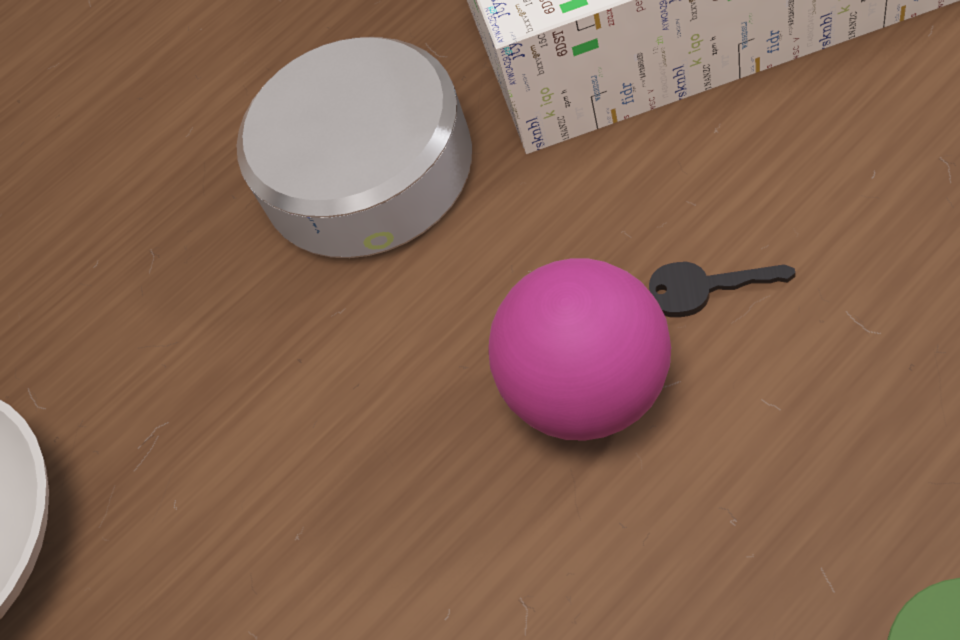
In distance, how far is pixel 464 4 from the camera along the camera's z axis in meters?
0.493

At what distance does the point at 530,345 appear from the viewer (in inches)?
13.36

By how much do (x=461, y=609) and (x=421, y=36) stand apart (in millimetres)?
247

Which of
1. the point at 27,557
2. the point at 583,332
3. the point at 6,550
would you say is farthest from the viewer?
the point at 6,550

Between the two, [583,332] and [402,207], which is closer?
[583,332]

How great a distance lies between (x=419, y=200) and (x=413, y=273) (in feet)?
0.091

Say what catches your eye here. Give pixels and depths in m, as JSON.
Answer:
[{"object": "can", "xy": [356, 147], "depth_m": 0.417}]

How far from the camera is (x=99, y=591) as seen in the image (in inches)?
15.25

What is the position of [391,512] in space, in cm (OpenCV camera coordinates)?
(-2.9, 6.3, 37.9)

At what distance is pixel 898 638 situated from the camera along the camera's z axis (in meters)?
0.214

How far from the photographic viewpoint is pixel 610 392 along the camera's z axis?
338mm

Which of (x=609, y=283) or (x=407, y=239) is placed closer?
(x=609, y=283)

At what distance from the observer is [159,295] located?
447mm

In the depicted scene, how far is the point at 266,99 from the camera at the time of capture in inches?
17.29

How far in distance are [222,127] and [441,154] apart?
0.398ft

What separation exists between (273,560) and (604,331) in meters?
0.136

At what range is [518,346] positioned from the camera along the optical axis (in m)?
0.342

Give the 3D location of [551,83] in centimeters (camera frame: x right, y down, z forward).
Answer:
(2.6, -8.5, 41.5)
